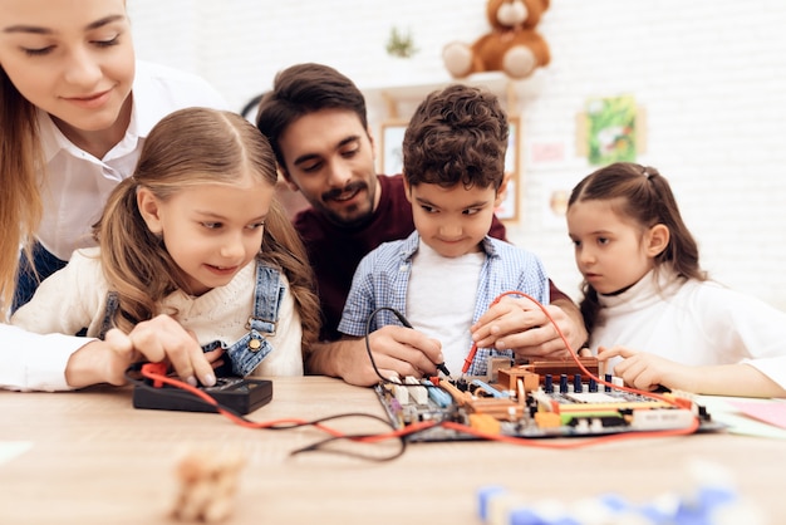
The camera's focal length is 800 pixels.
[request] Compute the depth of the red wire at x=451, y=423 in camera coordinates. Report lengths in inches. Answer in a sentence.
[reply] The red wire at x=451, y=423 is at a depth of 25.6 inches.
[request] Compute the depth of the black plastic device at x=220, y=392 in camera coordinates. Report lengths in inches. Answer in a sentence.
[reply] The black plastic device at x=220, y=392 is at a depth of 28.3 inches.
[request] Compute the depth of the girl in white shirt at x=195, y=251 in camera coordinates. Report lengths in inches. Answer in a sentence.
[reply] The girl in white shirt at x=195, y=251 is at a depth of 34.9 inches.
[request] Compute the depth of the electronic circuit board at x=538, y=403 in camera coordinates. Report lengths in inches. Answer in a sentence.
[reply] The electronic circuit board at x=538, y=403 is at a depth of 27.6 inches.
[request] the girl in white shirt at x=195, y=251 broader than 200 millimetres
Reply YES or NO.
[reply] YES.
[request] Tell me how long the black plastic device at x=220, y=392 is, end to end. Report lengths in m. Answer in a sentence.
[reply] The longest visible dimension of the black plastic device at x=220, y=392 is 0.126 metres.
